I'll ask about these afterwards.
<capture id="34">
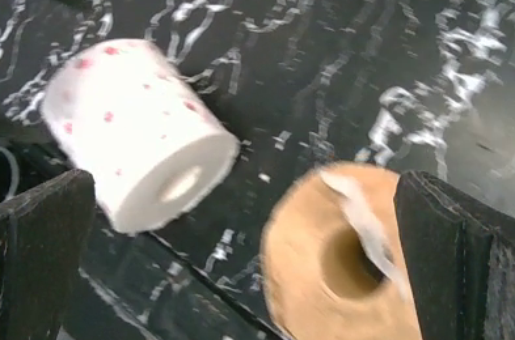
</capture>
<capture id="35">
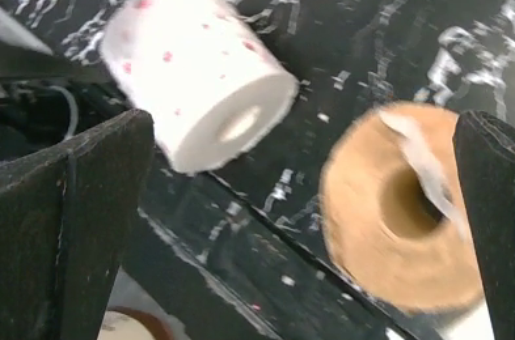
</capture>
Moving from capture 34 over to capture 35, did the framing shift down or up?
Down

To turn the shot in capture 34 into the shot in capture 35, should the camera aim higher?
No

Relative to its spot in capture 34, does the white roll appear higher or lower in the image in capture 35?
Higher

